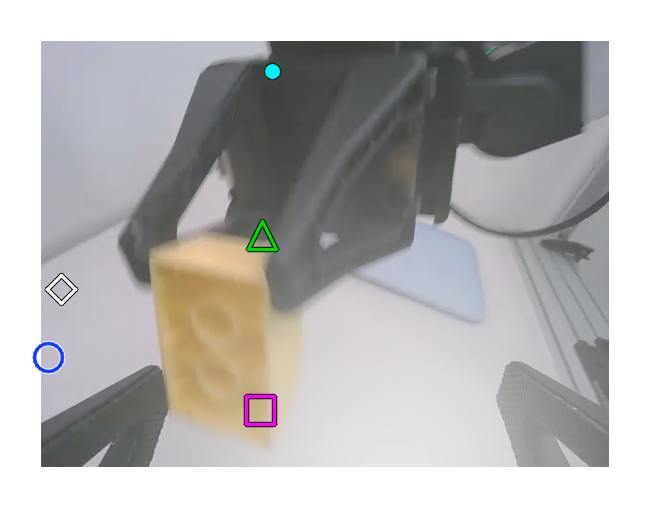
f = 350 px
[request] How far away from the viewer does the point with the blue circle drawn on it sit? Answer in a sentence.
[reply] In this image, the depth of the point with the blue circle drawn on it is roughly 318 mm.
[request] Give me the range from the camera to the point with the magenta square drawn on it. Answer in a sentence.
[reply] The range from the camera to the point with the magenta square drawn on it is 78 mm.
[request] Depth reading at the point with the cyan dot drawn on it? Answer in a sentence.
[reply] Along the camera's viewing axis, the point with the cyan dot drawn on it is 120 mm out.
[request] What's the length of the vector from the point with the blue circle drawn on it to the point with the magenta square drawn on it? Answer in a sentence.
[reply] The point with the blue circle drawn on it and the point with the magenta square drawn on it sit about 350 mm from each other.
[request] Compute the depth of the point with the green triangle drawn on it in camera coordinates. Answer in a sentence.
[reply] From where the picture was taken, the point with the green triangle drawn on it is about 130 mm away.
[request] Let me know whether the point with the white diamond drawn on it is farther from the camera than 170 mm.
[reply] yes
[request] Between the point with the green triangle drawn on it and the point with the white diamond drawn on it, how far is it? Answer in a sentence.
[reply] distance from the point with the white diamond drawn on it to the point with the green triangle drawn on it is roughly 377 mm
